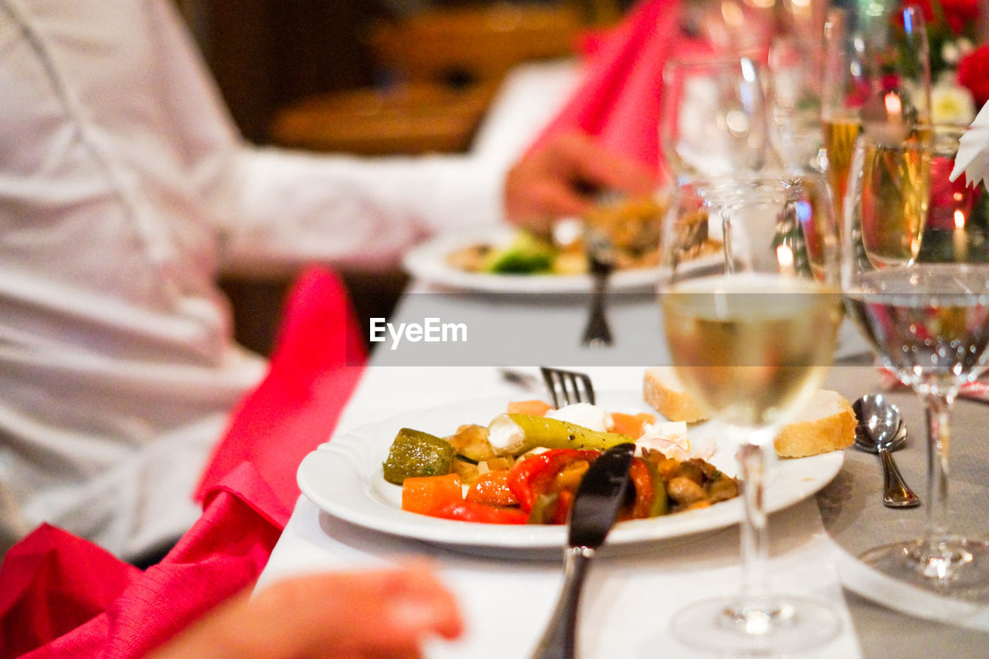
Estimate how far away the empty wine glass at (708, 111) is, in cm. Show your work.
Edge pixels: (714, 58), (714, 177)
True size ≈ 14.5 cm
Apparent size = 177 − 58 = 119 px
Focal length ≈ 960 px
Distance = focal length × true size ÷ apparent size = 960 × 14.5 ÷ 119 = 117.0 cm
